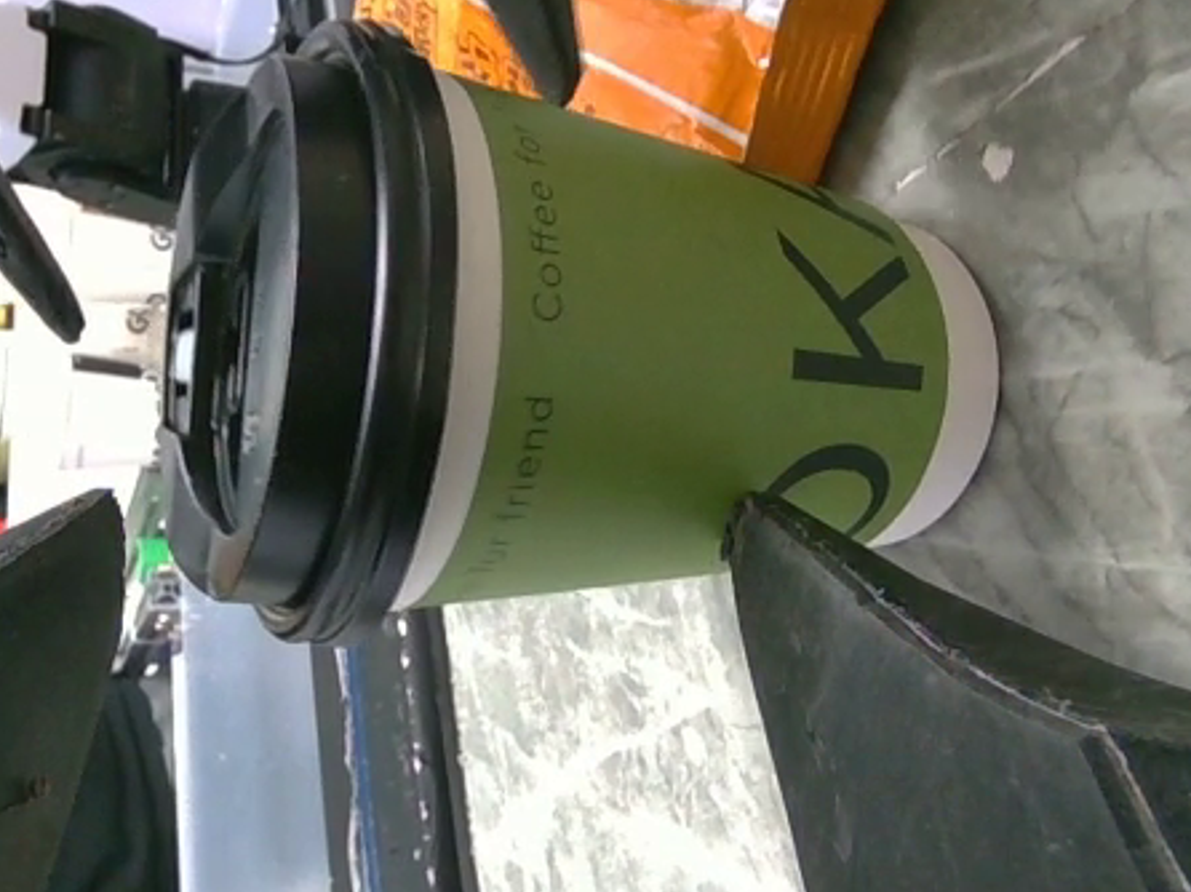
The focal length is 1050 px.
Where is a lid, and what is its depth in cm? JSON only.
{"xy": [319, 228], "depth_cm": 11.9}
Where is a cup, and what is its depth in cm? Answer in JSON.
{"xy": [495, 343], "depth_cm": 12.2}
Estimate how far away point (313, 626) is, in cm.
13.7
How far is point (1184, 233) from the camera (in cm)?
14.5
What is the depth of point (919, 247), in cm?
17.0
